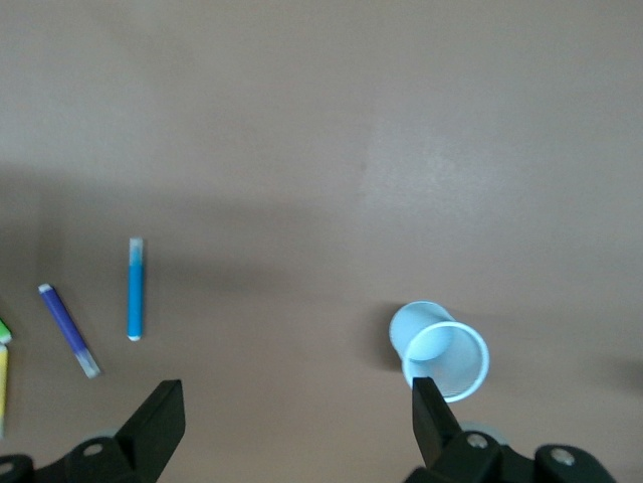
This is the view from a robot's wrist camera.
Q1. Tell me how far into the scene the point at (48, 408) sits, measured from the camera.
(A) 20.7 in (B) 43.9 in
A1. (A)

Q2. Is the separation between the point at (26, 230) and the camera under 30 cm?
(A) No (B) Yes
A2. (A)

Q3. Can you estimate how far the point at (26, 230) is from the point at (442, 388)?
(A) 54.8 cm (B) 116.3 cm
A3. (A)

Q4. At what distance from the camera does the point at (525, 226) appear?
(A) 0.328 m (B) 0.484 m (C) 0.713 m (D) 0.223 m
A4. (B)

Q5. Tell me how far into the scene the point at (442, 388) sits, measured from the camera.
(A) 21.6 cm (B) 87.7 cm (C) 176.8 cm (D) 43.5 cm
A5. (D)

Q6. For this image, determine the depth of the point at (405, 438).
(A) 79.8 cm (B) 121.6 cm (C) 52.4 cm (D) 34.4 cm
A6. (C)

